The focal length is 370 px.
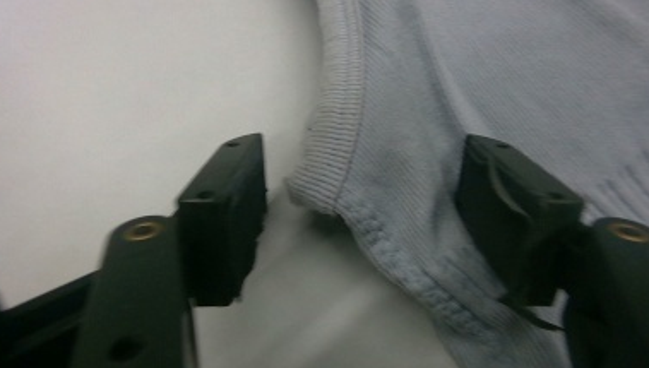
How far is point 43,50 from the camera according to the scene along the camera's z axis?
0.14m

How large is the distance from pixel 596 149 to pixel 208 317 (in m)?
0.12

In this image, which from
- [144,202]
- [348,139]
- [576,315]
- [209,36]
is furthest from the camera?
[209,36]

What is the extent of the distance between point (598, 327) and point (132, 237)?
0.08 m

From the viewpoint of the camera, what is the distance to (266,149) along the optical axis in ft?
0.39

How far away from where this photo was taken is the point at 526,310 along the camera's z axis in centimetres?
8.3

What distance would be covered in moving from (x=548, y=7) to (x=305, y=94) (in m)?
0.10

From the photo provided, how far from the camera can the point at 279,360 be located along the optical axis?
0.09m

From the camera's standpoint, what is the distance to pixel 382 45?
106 mm

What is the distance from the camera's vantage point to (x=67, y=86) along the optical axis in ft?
0.42

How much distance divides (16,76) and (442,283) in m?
0.15

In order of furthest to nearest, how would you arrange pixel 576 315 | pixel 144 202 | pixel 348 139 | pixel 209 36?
1. pixel 209 36
2. pixel 144 202
3. pixel 348 139
4. pixel 576 315

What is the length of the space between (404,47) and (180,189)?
8.0 cm

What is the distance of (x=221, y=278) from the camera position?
0.07 metres

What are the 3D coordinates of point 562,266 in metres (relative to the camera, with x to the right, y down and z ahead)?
(0.046, 0.016, 0.070)

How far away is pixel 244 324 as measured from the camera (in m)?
0.10

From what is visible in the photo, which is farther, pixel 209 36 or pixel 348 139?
pixel 209 36

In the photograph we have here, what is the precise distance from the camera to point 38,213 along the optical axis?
0.11 metres

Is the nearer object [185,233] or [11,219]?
[185,233]

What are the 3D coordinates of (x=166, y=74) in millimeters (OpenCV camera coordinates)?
(-55, -39, 131)

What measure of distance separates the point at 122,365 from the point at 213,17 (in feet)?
0.42

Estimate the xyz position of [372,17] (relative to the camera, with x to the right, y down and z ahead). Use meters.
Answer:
(0.014, -0.050, 0.110)
